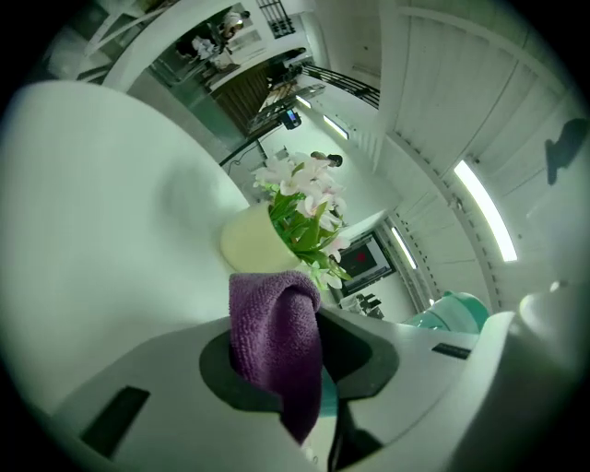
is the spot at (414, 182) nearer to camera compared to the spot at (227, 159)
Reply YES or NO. NO
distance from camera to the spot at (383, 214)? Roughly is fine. 3.2 metres
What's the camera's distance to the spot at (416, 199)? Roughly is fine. 2.3 metres
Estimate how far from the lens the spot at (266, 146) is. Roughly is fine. 4.3 metres
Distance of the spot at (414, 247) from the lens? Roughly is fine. 3.1 metres
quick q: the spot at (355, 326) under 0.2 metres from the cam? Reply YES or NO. YES
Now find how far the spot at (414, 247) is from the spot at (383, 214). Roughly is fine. 1.3 metres
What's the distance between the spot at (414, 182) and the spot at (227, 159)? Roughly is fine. 3.2 metres
